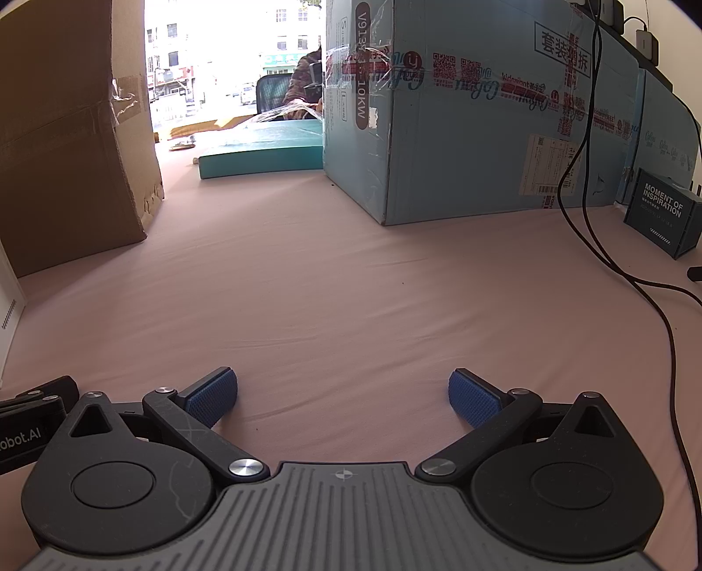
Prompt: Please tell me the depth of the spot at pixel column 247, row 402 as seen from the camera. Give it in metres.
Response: 0.144

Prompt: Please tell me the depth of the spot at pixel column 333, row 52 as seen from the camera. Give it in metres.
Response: 0.272

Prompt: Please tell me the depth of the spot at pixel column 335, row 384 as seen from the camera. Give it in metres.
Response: 0.154

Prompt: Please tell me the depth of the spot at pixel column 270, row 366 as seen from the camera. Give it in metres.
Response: 0.163

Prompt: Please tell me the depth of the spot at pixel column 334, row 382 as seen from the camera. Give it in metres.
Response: 0.155

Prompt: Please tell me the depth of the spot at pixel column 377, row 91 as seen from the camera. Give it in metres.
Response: 0.230

